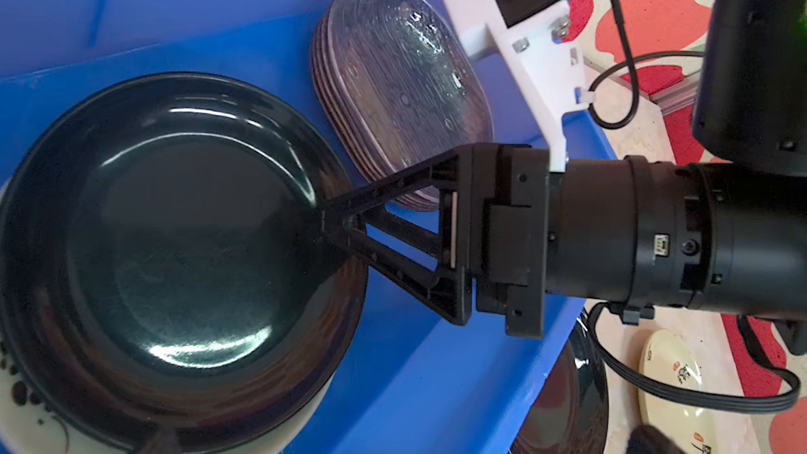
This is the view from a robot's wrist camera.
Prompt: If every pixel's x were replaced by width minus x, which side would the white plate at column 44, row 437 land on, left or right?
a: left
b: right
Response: b

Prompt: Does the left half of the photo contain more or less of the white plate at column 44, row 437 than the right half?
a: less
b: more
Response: b

